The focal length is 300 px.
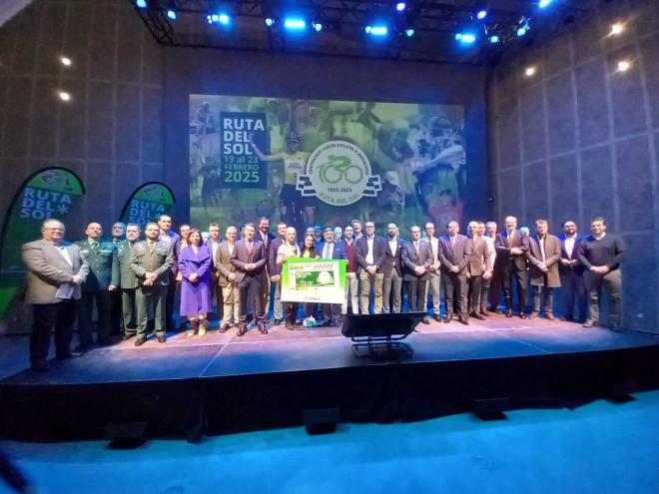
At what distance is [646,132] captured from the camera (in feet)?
18.7

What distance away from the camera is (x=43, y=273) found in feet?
11.3

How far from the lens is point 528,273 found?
581 cm

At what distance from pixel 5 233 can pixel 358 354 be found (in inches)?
221

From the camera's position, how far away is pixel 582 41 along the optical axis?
21.9 feet

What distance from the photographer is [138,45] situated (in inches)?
294

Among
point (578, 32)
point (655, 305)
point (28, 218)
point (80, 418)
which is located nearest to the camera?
point (80, 418)

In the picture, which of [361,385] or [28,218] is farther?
[28,218]

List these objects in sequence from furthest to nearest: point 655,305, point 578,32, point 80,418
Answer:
point 578,32 > point 655,305 > point 80,418

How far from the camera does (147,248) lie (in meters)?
4.33

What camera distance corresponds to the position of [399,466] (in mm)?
2418

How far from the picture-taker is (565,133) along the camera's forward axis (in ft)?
23.0

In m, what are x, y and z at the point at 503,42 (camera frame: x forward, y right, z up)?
(7.54, 4.38, 5.15)

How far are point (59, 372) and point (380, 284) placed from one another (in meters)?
4.47

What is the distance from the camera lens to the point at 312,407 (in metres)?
3.01

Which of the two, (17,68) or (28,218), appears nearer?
(28,218)

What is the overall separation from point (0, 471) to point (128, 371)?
1.42 meters

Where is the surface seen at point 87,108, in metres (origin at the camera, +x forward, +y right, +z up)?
(7.14, -5.77, 3.31)

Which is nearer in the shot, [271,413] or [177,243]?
[271,413]

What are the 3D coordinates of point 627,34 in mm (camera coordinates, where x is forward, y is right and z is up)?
(5934, 5899, 4210)

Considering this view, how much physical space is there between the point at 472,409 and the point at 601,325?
3312mm

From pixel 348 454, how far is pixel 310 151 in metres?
7.05

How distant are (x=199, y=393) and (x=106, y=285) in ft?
8.83
